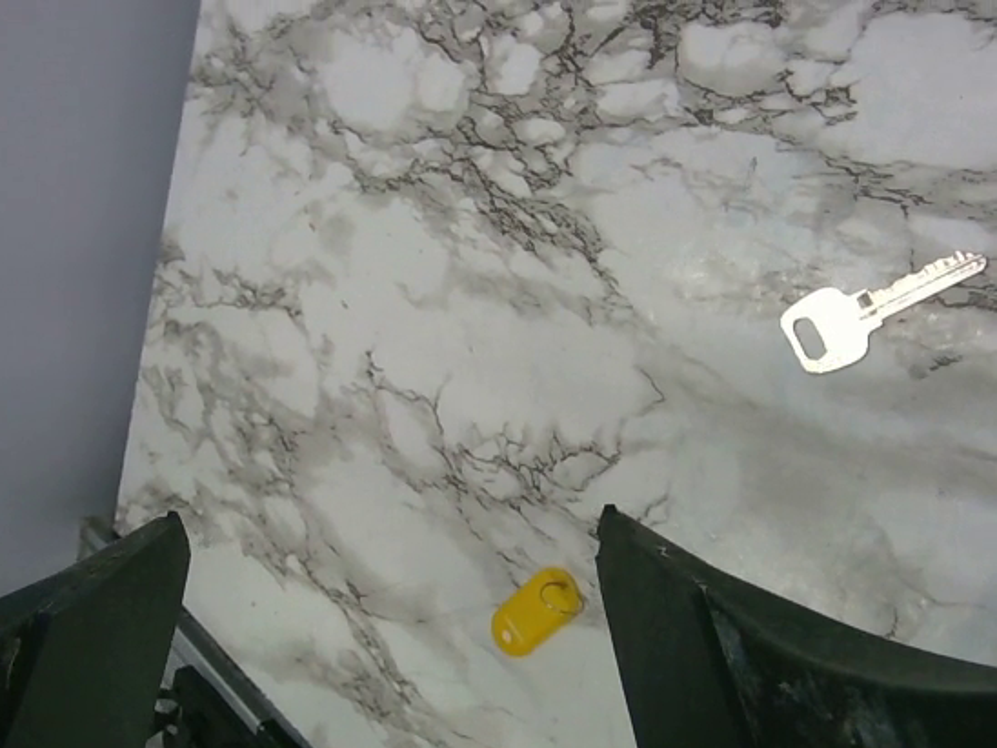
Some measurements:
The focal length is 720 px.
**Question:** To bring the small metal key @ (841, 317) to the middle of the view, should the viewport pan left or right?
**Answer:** Right

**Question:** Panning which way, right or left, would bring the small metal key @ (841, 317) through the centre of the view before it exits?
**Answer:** Right

